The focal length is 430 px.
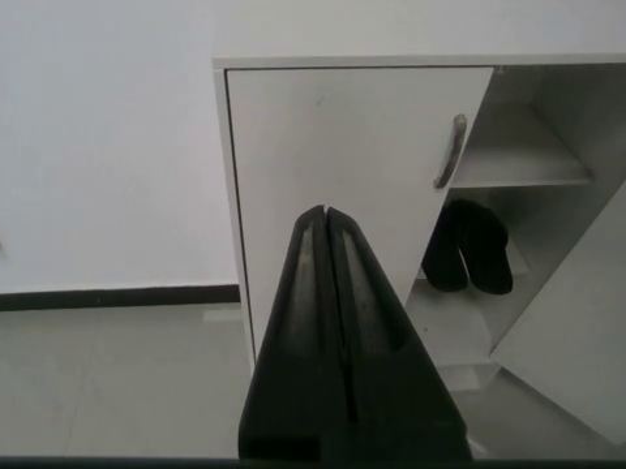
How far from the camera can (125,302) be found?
1014mm

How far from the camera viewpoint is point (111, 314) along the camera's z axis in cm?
101.1

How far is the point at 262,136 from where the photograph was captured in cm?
39.8

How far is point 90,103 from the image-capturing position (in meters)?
0.654

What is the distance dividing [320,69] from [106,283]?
0.816 meters

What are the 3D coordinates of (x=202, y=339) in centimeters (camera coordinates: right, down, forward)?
(-25.8, 24.5, 98.8)

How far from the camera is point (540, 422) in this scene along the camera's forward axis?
0.929 m

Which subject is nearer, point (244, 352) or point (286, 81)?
point (286, 81)

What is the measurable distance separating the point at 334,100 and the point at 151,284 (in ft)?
2.488

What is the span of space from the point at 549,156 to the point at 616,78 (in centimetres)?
11.8

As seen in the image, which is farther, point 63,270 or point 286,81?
point 63,270

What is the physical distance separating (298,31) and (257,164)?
0.125m

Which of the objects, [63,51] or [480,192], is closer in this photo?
[63,51]

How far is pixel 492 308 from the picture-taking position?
87.5 centimetres

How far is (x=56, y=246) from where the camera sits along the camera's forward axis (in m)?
0.869

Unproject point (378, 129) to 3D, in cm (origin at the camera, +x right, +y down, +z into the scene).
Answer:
(6.2, -10.1, 41.4)

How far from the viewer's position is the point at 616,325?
2.107 ft

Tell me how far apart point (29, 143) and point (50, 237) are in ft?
0.758

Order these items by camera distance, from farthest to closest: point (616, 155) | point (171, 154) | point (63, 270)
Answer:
point (63, 270) → point (171, 154) → point (616, 155)

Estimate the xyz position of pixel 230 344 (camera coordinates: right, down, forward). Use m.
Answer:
(-0.192, 0.255, 0.984)

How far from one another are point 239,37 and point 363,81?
0.112 metres

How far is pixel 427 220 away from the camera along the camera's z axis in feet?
1.720

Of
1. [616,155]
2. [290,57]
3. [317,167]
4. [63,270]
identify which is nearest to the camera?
[290,57]
